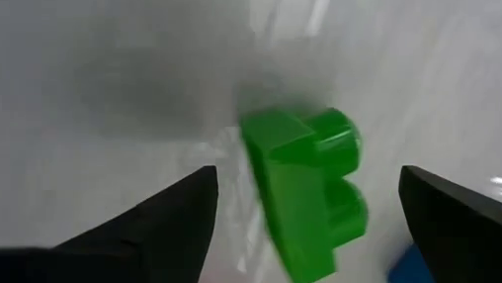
Robot, how far are your fingertips from the green block located at (305, 195)?
0.7 cm
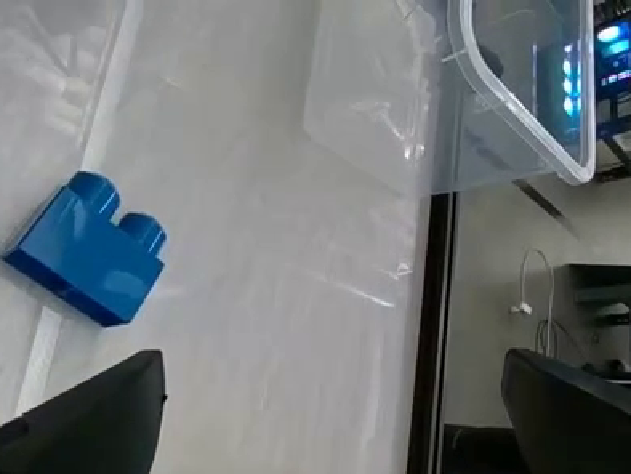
Robot, how far are your fingertips from the lone blue brick located at (87, 253)?
A) 17.9 cm
B) 5.1 cm
C) 9.5 cm
D) 2.7 cm
A) 17.9 cm
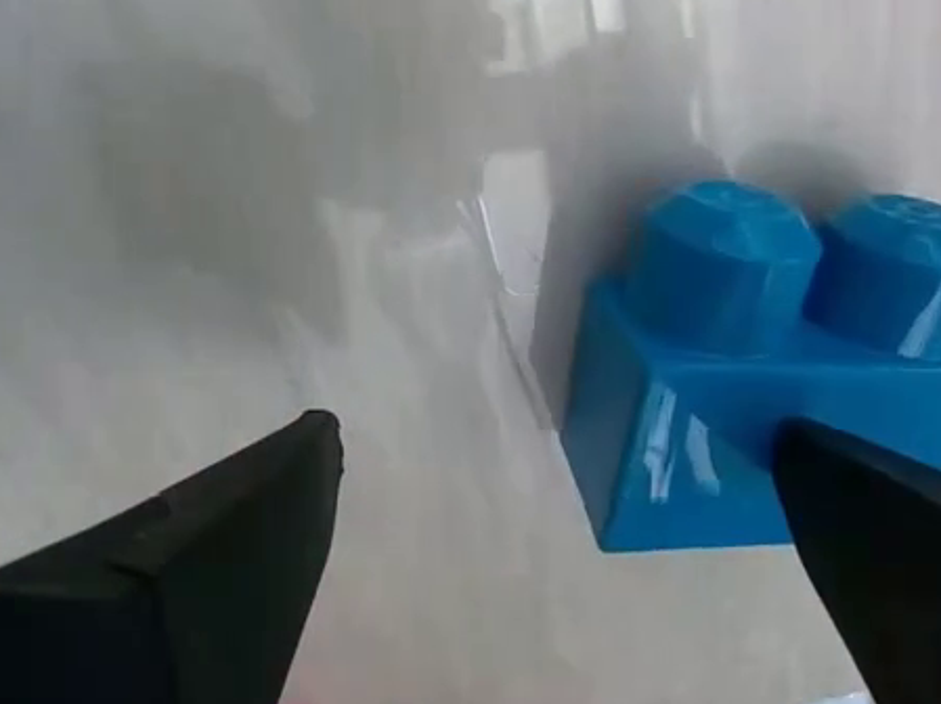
Robot, how far are your fingertips from the blue two-stud brick?
A) 3.5 cm
B) 10.4 cm
C) 17.7 cm
D) 6.1 cm
A) 3.5 cm
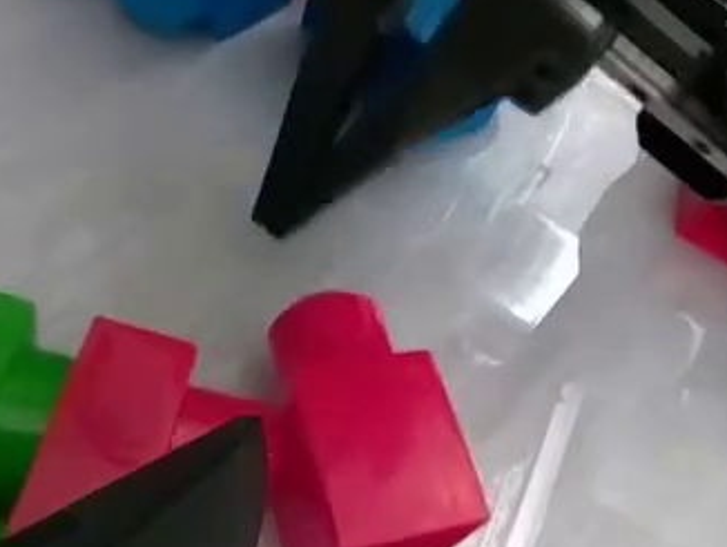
Robot, how far are your fingertips from the red block located at (362, 438)?
A) 5.8 cm
B) 3.6 cm
B) 3.6 cm
